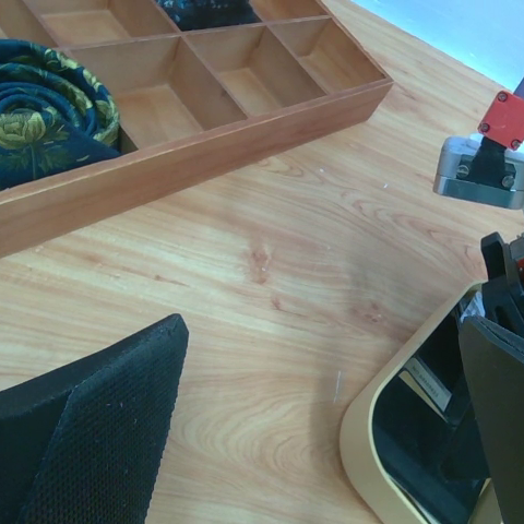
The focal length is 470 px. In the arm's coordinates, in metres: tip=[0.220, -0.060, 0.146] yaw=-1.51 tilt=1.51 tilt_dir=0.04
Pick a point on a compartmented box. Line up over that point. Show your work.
Compartmented box: at (216, 100)
Spot straight below the gripper: (208, 438)
Offset right in the picture ≈ -0.043 m
Offset up in the picture ≈ 0.218 m
Picture right, in the arm's axes = (cos(yaw), sin(yaw)) = (cos(-1.51), sin(-1.51)) = (0.061, -0.998)
Picture up, in the arm's axes = (-sin(yaw), cos(yaw)) = (0.998, 0.061)
Move = offset right × picture right + offset up × picture up = -0.043 × (0.061, -0.998) + 0.218 × (0.998, 0.061) = (0.215, 0.056) m
New position = tip + move = (0.220, -0.060) + (0.215, 0.056) = (0.435, -0.004) m
Length of the move = √(0.215² + 0.056²) = 0.222 m
Already lined up (within 0.02 m)? 0.222 ≥ 0.02, so no
